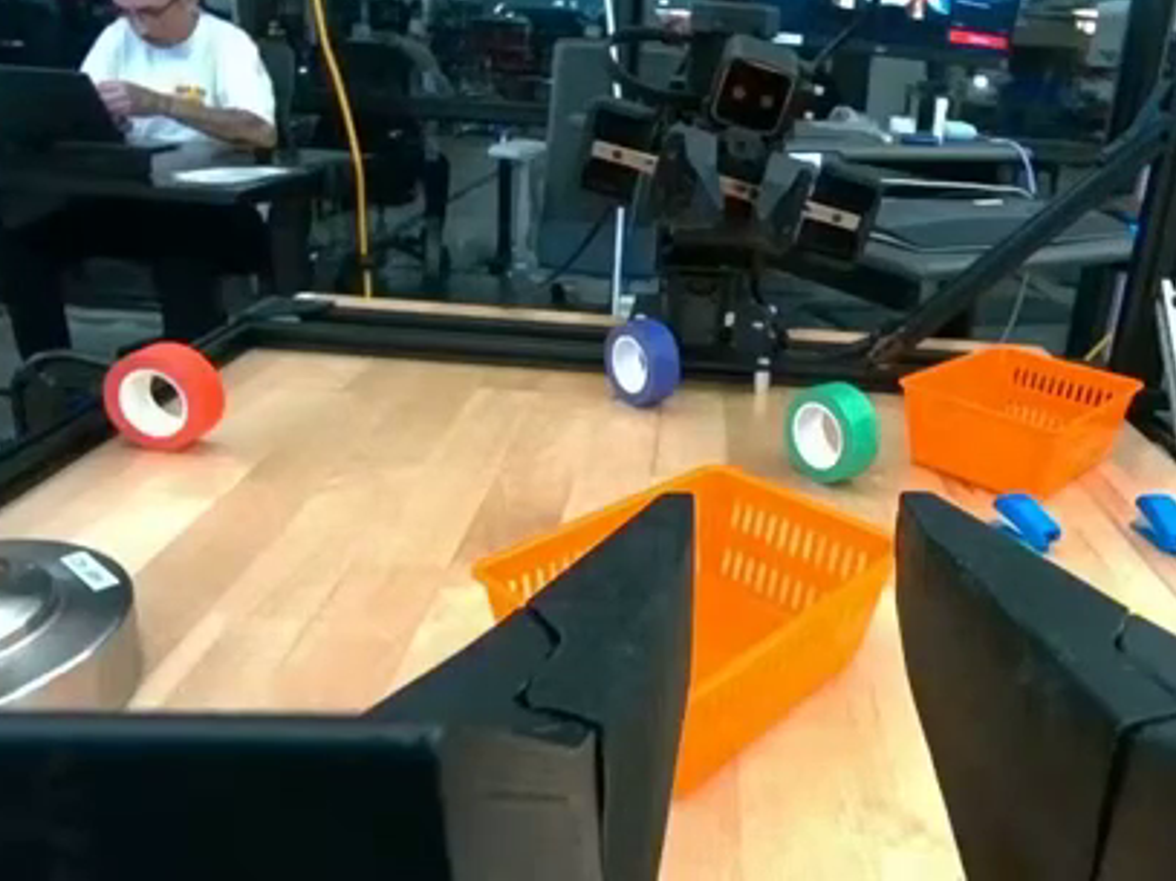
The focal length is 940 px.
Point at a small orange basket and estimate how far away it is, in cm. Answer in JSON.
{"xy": [975, 434], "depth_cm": 59.9}
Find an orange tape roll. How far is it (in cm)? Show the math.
Pixel: (171, 423)
Edge pixels: (112, 423), (216, 372)
Apparent size = sqrt((216 - 112)^2 + (423 - 372)^2) = 116 px
Real size: about 6.9 cm
Depth = focal length * real size / apparent size = 940 * 6.9 / 116 = 55.9 cm
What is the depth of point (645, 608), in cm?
7.5
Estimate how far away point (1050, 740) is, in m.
0.068
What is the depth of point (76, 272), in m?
2.431
